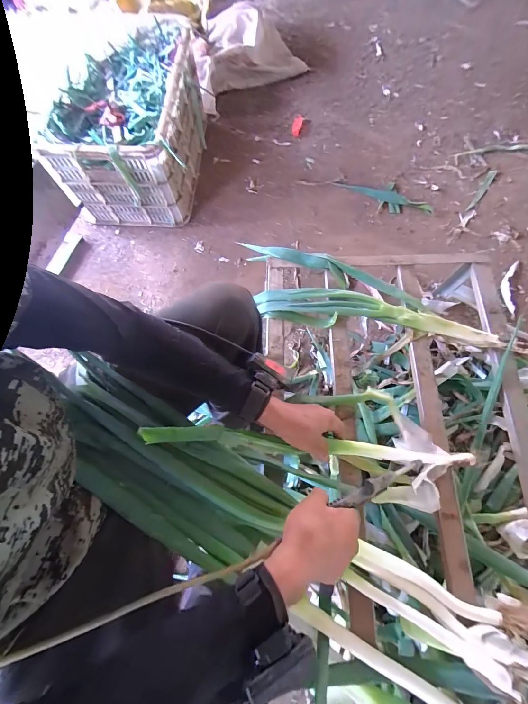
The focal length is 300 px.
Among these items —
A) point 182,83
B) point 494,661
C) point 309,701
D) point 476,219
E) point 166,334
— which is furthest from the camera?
point 476,219

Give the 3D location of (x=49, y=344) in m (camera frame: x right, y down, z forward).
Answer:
(-0.236, -0.008, 0.325)

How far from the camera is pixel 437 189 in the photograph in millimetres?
1173

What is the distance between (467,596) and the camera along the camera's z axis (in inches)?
19.85

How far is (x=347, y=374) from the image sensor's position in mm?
663

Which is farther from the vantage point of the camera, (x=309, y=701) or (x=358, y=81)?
(x=358, y=81)

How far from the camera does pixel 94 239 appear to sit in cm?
113.9

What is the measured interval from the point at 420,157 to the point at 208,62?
3.159ft

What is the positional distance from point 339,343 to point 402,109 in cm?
142.5

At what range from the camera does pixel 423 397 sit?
619 millimetres

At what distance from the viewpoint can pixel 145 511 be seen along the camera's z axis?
0.43 meters

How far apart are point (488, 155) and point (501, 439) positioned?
3.842 ft

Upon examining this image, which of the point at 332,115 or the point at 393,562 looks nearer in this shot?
the point at 393,562

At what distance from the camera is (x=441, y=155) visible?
1.24 meters

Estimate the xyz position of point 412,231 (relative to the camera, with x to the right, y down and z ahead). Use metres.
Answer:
(0.558, -0.452, 1.109)

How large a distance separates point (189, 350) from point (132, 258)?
0.88 m

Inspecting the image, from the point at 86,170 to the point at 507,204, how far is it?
151.0 centimetres

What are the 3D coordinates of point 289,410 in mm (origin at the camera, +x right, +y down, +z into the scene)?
(37, 85, 424)

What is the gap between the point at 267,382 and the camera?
42.4 centimetres

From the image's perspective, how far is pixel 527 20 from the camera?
161.1cm

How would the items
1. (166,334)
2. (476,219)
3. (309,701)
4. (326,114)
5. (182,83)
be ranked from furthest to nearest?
(326,114) > (476,219) > (182,83) > (309,701) > (166,334)

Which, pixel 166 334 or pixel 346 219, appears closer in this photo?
pixel 166 334

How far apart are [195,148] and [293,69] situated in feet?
2.16
